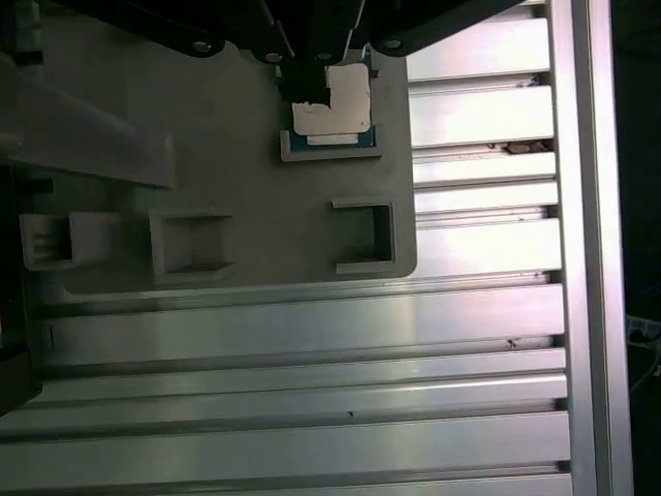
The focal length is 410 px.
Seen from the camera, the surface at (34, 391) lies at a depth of 0.243 m.
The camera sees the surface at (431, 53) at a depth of 0.244 m.
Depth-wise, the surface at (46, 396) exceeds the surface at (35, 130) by 0.125 m.
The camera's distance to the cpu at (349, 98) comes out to 0.225 m.
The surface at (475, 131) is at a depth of 0.245 m.
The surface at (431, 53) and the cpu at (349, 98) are 0.063 m apart.
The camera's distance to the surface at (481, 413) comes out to 0.254 m.
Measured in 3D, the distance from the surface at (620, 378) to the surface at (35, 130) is 0.321 m.
